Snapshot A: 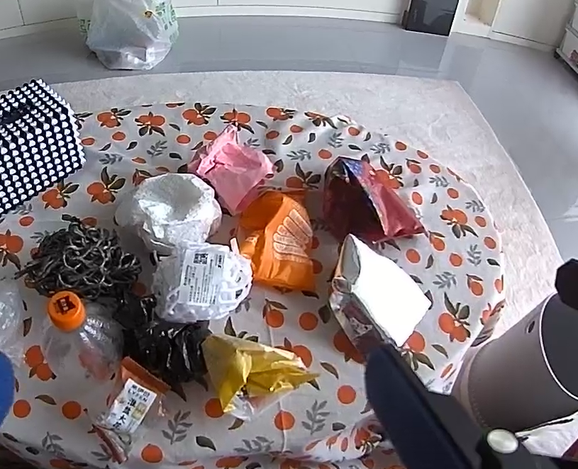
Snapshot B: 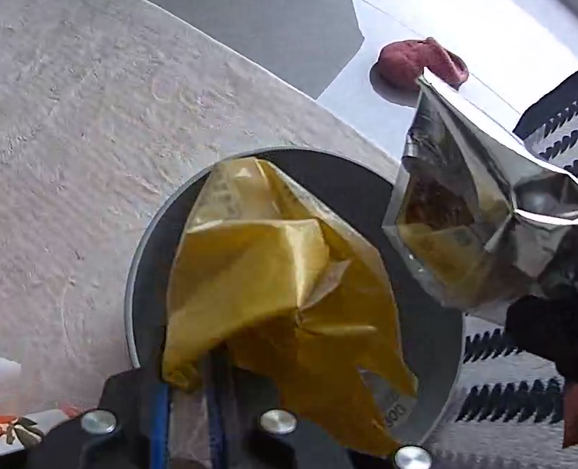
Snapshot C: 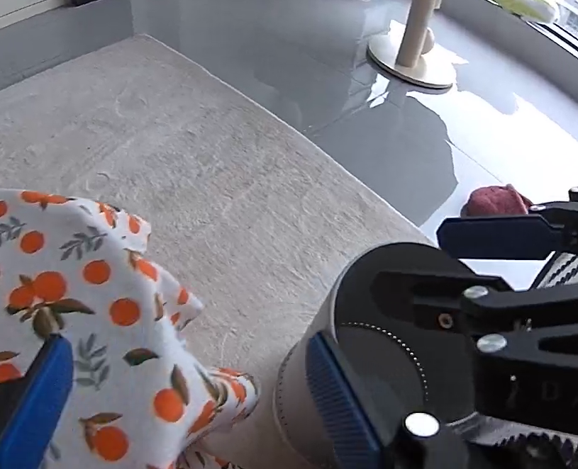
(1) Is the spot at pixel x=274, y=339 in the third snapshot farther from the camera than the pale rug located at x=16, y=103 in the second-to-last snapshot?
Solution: yes
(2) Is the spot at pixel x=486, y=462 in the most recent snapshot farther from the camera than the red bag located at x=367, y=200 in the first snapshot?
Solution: no
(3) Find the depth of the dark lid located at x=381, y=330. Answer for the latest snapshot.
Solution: 27.1 inches
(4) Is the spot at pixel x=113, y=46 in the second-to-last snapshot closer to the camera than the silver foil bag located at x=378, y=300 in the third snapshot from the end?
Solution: no
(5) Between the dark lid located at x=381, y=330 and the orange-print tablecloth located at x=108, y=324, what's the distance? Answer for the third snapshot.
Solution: 20.4 inches
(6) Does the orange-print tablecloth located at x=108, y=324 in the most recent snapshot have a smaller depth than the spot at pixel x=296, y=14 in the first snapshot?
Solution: yes
